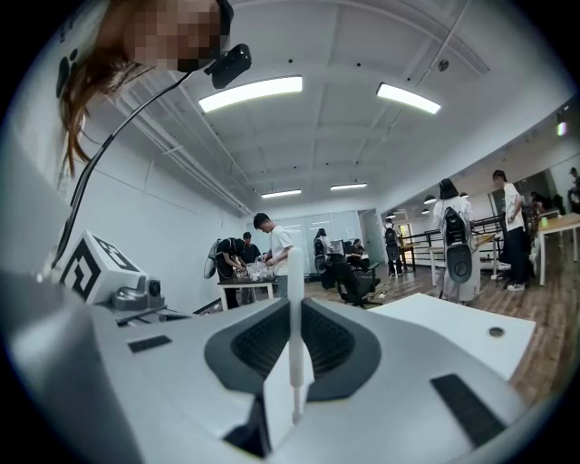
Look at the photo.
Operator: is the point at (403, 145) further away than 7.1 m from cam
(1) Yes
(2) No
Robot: 2
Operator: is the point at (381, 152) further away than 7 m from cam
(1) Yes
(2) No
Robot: 2
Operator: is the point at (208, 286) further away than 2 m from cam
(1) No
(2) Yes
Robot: 2
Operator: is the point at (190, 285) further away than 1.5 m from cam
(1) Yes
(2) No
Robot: 1
